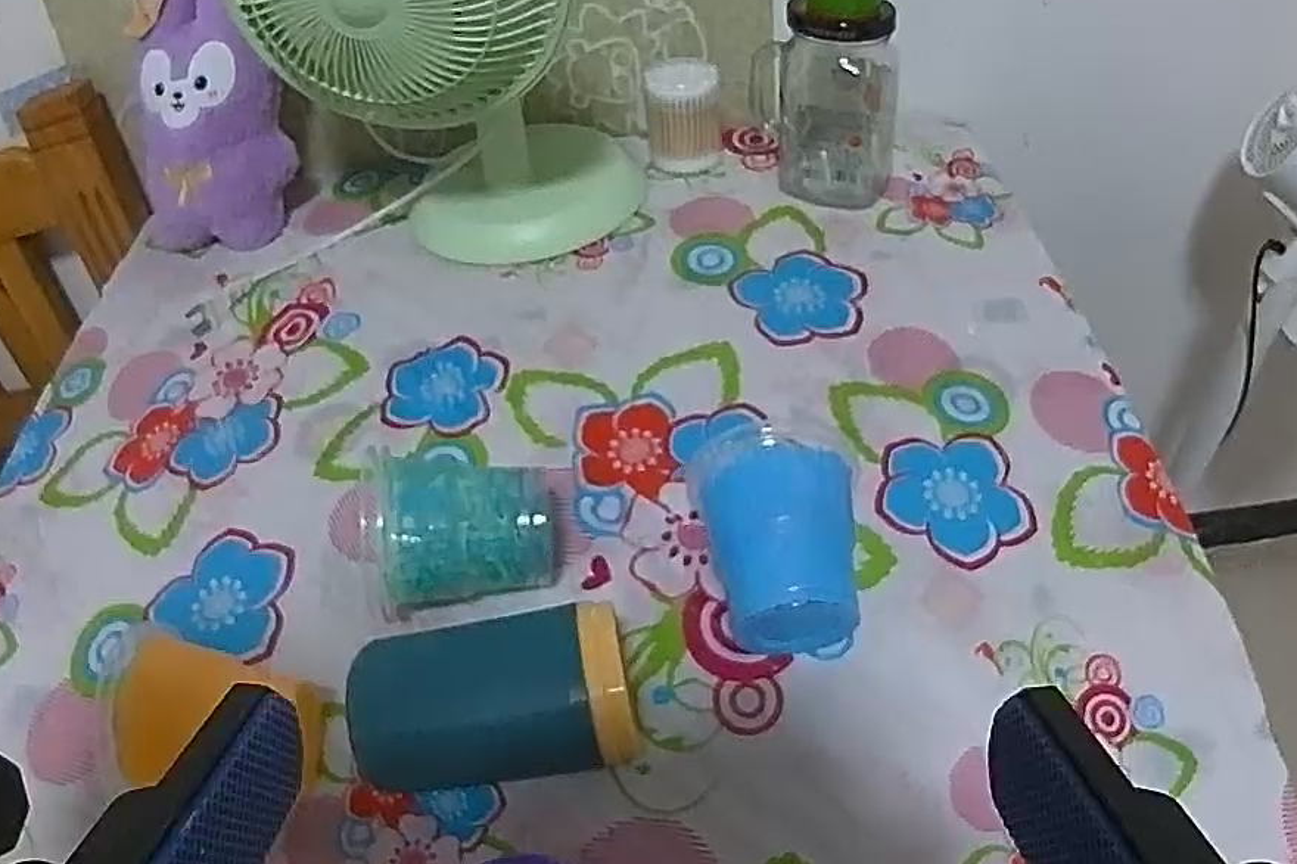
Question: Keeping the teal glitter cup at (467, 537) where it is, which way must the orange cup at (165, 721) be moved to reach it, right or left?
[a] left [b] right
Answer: b

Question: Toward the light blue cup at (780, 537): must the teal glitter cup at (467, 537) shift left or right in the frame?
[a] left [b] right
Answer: b

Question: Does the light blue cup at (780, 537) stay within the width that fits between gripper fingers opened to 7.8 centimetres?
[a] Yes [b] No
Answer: a

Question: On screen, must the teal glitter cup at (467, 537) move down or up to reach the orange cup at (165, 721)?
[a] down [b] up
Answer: a

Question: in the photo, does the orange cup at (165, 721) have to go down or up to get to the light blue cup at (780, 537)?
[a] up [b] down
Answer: a

